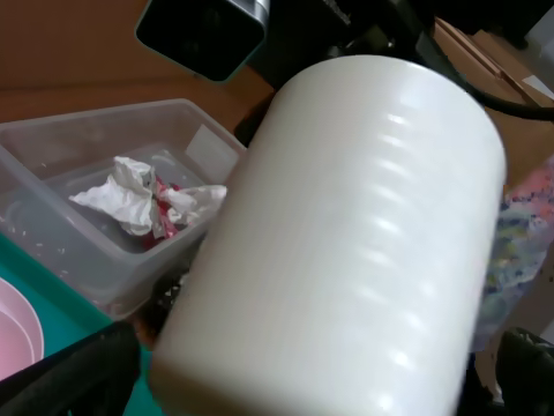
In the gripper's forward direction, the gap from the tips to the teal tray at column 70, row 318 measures 205 mm.
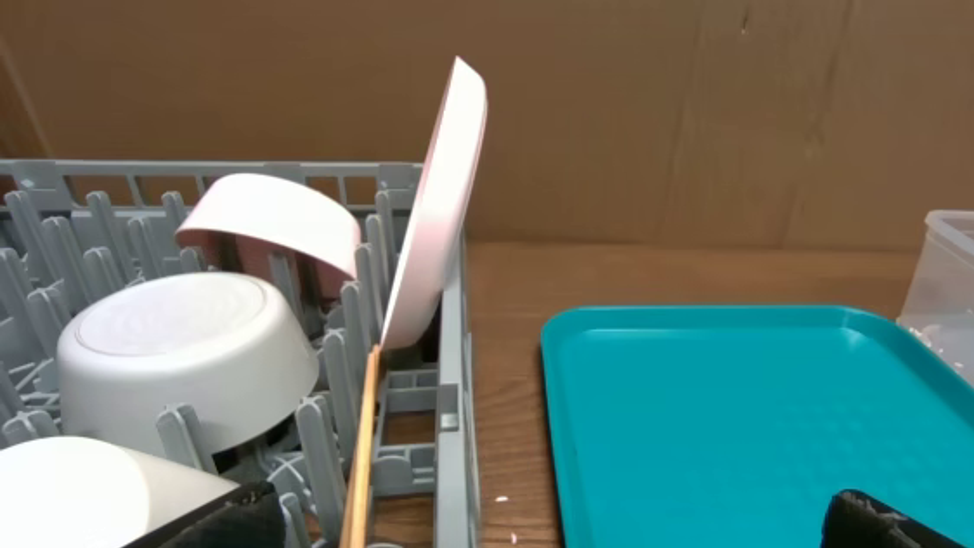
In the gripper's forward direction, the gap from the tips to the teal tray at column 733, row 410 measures 248 mm.
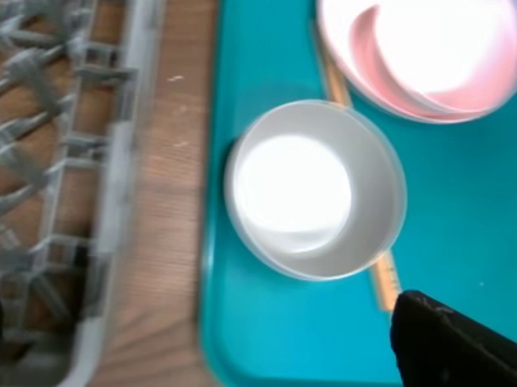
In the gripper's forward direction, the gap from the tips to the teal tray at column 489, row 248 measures 195 mm.
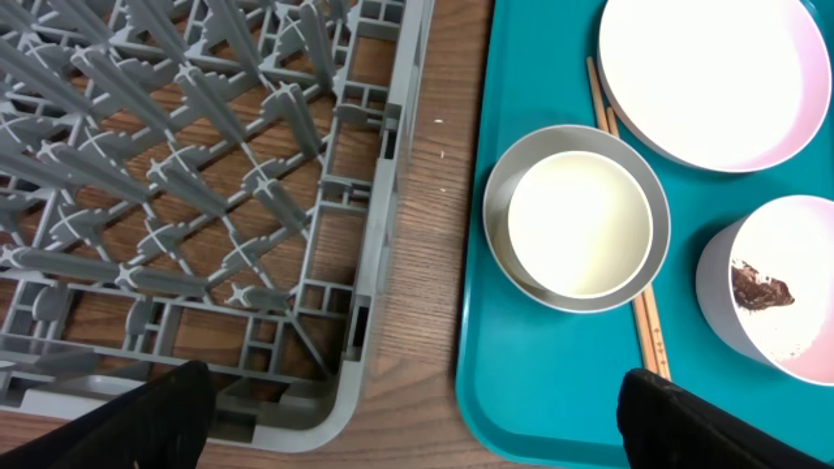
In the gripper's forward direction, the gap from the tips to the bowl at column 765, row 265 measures 191 mm.
